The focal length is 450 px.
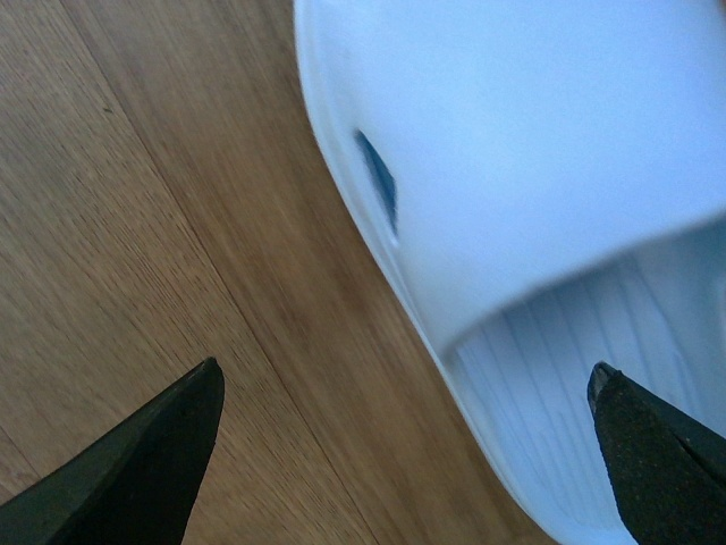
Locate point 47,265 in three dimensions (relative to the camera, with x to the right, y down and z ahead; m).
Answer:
(-0.105, -0.005, 0.150)

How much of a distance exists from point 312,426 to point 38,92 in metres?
0.14

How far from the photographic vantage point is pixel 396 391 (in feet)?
0.54

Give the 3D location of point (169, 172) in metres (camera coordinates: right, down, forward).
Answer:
(-0.061, -0.034, 0.142)

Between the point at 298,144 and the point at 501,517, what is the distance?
163 millimetres

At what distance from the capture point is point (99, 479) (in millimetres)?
63

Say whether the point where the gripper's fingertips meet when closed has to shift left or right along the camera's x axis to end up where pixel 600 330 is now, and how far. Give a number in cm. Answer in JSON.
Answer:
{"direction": "right", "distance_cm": 6.9}

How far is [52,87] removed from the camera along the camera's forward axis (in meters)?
0.14

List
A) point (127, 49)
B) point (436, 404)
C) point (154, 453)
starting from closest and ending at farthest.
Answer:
point (154, 453), point (127, 49), point (436, 404)

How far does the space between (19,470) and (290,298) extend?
0.13 m

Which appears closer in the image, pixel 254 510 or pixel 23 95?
pixel 23 95

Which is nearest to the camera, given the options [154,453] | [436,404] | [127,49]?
[154,453]

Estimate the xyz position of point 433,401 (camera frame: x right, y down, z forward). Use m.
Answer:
(0.026, 0.045, 0.167)

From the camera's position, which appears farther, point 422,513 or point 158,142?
point 422,513

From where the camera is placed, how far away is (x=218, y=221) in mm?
146

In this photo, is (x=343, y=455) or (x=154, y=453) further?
(x=343, y=455)

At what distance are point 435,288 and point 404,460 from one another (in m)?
0.10

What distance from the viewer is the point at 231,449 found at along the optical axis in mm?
171

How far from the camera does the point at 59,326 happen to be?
0.16 meters

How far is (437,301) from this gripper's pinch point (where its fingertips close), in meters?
0.02

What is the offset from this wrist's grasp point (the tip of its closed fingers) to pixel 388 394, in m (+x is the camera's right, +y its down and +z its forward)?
(0.001, 0.021, 0.064)

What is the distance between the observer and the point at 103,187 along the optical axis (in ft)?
0.47

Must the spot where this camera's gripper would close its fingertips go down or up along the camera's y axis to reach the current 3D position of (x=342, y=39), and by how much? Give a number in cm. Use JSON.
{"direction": "up", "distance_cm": 7.9}

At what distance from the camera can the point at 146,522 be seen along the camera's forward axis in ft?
0.23

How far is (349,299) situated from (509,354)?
0.06 m

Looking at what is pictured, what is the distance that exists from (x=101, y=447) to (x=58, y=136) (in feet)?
0.37

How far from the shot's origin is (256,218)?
146 mm
